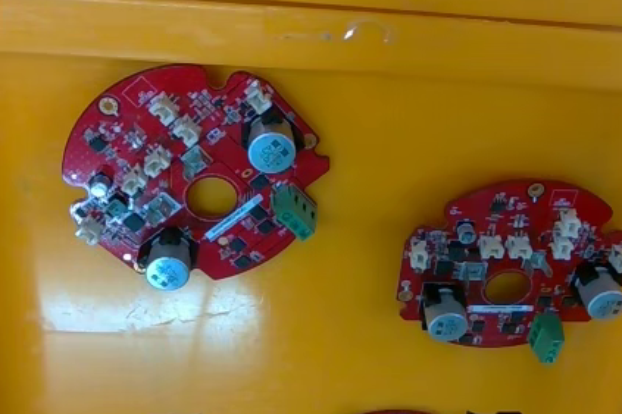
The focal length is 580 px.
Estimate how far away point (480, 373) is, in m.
0.268
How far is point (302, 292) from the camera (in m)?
0.244
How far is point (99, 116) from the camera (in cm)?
19.5
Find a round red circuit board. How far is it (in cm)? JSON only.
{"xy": [177, 121], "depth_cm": 19.7}
